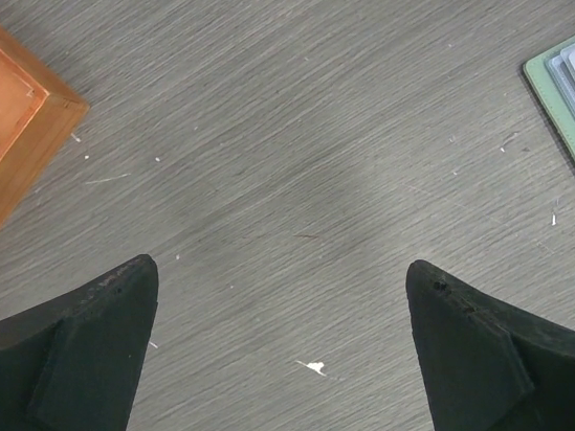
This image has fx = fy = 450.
Estimate the distance from the camera to the spot at pixel (240, 26). 12.5 inches
Estimate the real-world distance between the spot at pixel (91, 158) and the spot at pixel (240, 26). 5.8 inches
What depth would a depth sensor at the camera report for the spot at pixel (385, 380)? 12.6 inches
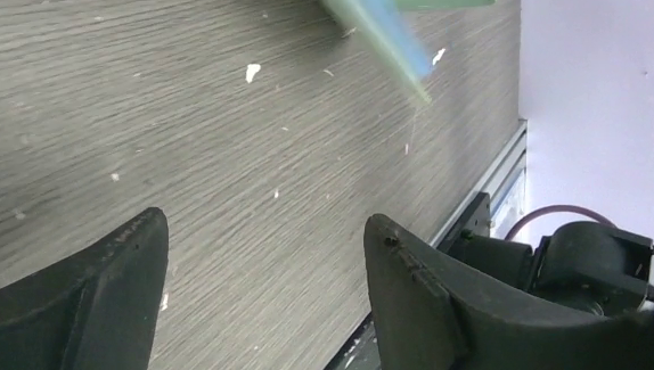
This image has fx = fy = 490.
Estimate the distance from the camera to the spot at pixel (602, 338). 1.9 inches
Estimate the real-world distance between the spot at pixel (446, 15) and the spot at pixel (177, 249). 12.5 inches
What depth would a depth sensor at the camera report for the spot at pixel (285, 47)? 9.3 inches
